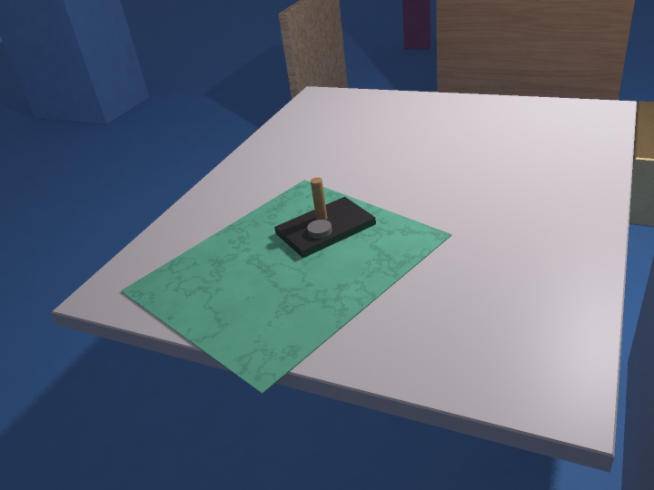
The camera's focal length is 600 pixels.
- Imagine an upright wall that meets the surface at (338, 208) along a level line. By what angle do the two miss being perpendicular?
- 0 degrees.
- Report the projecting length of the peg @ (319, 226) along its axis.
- 1.0 centimeters.
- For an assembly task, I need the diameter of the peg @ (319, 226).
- 3.6 centimeters.
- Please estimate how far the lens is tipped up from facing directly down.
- 55 degrees.
